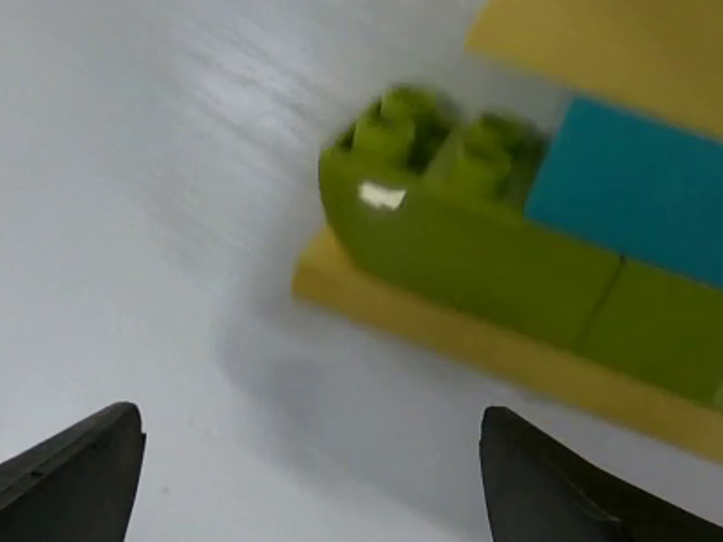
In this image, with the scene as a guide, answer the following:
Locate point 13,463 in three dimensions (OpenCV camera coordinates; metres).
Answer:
(-0.053, 0.029, 0.104)

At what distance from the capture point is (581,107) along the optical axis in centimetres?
9.5

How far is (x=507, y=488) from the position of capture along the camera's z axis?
0.124 metres

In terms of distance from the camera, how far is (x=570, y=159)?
0.098 m

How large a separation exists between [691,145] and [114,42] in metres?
0.110

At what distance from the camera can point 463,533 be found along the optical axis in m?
0.182

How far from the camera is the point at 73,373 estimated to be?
0.647 ft

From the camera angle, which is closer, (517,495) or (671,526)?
(671,526)

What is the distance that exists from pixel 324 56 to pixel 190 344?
0.081 metres

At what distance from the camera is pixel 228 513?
207 mm

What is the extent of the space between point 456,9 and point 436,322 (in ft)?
0.173

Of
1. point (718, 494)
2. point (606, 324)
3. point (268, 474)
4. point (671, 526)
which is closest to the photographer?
point (671, 526)

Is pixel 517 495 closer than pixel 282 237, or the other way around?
pixel 517 495

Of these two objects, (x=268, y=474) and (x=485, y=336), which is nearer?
(x=485, y=336)

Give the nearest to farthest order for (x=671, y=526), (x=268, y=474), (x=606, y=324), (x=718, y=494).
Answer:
1. (x=671, y=526)
2. (x=606, y=324)
3. (x=718, y=494)
4. (x=268, y=474)

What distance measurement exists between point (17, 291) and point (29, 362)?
0.081ft

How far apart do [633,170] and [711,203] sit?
0.011 meters

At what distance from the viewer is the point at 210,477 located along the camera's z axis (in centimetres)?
20.2

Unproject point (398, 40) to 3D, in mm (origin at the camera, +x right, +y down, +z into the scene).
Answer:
(6, -40, 129)

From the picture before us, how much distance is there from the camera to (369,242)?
4.46 inches

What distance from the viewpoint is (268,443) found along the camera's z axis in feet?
0.615

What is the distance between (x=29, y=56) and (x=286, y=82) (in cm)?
5.9

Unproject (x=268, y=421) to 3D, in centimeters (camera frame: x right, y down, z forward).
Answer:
(-2.5, 4.0, 18.3)
